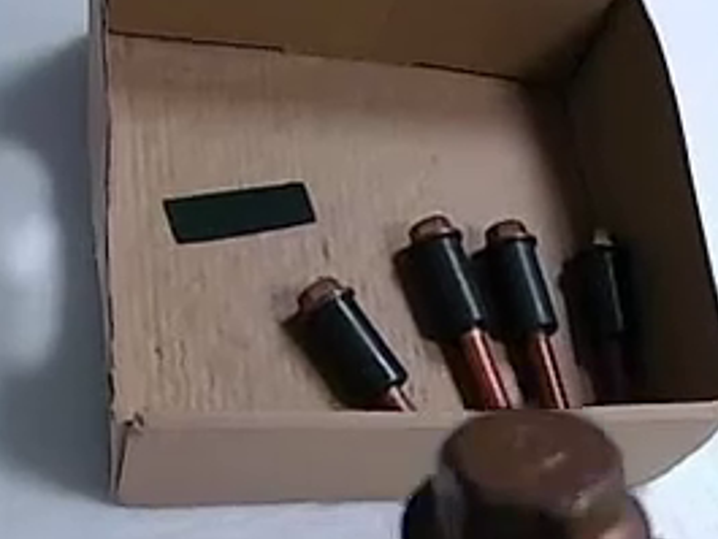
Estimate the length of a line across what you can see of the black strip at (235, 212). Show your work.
Physical span ≈ 5.1 cm
Endpoints: (169, 222), (311, 202)
Span in pixels = √((311 - 169)² + (222 - 202)²) = 143 px
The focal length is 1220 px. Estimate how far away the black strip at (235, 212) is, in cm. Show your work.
Depth = focal length × physical span / span in pixels = 1220 × 5.1 / 143 = 43.5 cm
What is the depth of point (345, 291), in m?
0.418
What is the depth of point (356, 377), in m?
0.415
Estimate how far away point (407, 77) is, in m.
0.496
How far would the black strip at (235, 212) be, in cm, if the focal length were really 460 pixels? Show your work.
Depth = focal length × physical span / span in pixels = 460 × 5.1 / 143 = 16.4 cm
